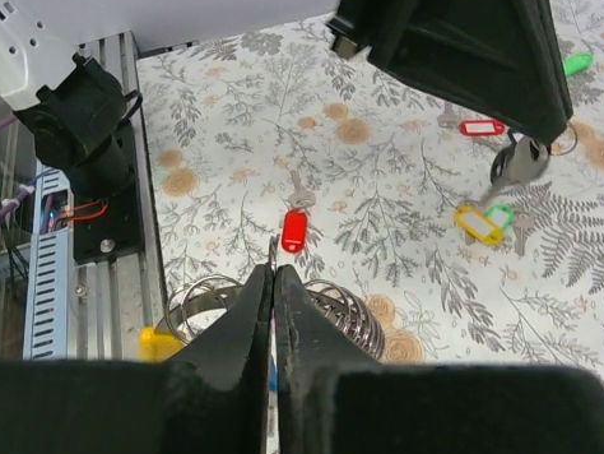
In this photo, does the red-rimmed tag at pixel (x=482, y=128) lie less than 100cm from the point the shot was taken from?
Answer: Yes.
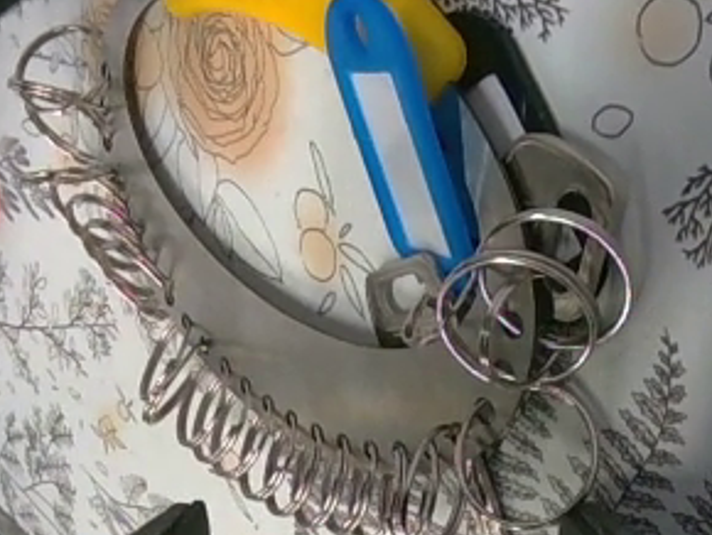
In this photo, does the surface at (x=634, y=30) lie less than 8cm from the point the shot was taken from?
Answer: No.
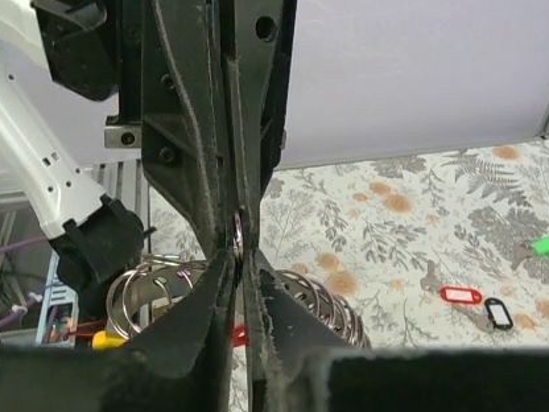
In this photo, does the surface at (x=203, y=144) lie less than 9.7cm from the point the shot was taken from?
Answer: No.
